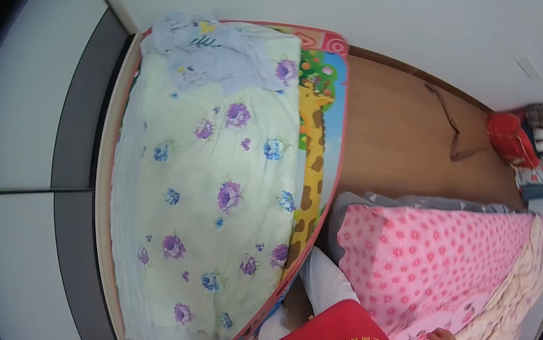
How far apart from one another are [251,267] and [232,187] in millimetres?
370

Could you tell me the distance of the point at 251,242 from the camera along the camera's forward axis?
96.6cm

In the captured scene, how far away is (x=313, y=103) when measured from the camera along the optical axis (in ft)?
3.51

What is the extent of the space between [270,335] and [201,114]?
3.064 ft

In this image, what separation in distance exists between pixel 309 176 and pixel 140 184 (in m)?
0.82

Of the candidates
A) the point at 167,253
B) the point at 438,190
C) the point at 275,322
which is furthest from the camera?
the point at 438,190

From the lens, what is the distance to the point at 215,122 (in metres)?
1.00

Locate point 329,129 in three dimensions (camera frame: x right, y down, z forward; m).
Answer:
(0.272, -0.198, 1.032)

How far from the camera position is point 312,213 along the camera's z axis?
36.91 inches

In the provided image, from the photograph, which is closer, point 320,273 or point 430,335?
point 430,335

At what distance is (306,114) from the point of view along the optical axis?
107.2 centimetres

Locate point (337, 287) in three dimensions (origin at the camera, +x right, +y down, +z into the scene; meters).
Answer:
(0.190, 0.354, 0.587)

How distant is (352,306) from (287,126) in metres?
0.77

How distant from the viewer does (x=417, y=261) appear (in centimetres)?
52.3

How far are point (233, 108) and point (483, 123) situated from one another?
73.27 inches

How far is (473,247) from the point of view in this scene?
21.45 inches

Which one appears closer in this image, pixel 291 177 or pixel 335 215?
pixel 335 215

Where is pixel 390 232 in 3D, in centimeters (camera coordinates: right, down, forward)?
(33.1, 17.1, 54.5)

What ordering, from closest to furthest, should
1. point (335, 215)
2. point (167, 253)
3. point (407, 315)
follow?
point (407, 315)
point (335, 215)
point (167, 253)

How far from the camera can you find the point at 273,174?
0.98 m

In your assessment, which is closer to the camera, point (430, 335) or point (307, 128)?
point (430, 335)

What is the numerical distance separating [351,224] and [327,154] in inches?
15.53

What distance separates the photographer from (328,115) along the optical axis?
1043 mm
